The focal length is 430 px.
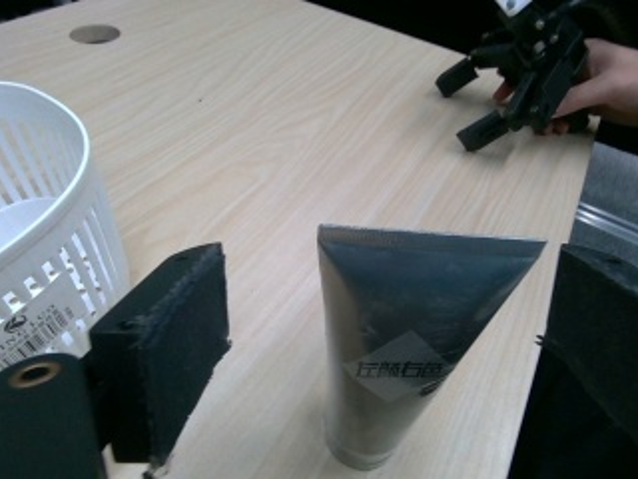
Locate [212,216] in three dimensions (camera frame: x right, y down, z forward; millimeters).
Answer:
(-75, -16, 313)

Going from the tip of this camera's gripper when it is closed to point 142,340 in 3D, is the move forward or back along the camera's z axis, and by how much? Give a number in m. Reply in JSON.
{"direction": "back", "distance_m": 0.045}

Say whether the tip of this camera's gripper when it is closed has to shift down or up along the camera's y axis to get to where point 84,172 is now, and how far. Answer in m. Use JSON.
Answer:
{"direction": "up", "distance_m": 0.035}

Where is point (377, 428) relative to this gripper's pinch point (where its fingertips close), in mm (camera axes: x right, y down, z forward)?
(5, 67, 58)

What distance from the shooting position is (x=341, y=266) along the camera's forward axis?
11.7 cm

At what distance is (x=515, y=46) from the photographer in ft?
1.23

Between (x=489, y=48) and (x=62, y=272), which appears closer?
(x=62, y=272)

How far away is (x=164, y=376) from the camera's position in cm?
7.3

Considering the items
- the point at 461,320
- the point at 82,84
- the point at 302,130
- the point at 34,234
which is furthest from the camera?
the point at 82,84

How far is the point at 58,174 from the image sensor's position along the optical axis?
0.25m

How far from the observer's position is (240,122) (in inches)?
15.48

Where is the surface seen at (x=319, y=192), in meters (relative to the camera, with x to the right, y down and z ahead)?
(0.001, -0.036, 0.338)

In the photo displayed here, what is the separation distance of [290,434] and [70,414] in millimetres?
177

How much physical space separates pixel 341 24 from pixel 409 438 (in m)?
0.51

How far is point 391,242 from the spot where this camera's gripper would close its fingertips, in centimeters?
0.7

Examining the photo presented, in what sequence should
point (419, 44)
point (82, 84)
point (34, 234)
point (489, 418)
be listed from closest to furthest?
point (34, 234) → point (489, 418) → point (82, 84) → point (419, 44)

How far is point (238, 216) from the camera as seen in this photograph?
31.4 cm

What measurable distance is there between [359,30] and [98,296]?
47.4 centimetres

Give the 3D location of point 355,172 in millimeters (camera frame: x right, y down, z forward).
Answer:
(31, -55, 358)

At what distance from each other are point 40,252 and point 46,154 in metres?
0.10

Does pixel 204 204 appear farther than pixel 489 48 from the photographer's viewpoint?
No

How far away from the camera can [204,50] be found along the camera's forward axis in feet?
1.58

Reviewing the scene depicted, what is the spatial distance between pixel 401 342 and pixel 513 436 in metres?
0.14

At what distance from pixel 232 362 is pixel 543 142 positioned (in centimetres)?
35.8

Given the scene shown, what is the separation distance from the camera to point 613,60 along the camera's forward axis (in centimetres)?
35.6

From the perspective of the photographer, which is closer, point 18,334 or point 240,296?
point 18,334

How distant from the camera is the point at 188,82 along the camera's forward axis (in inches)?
17.00
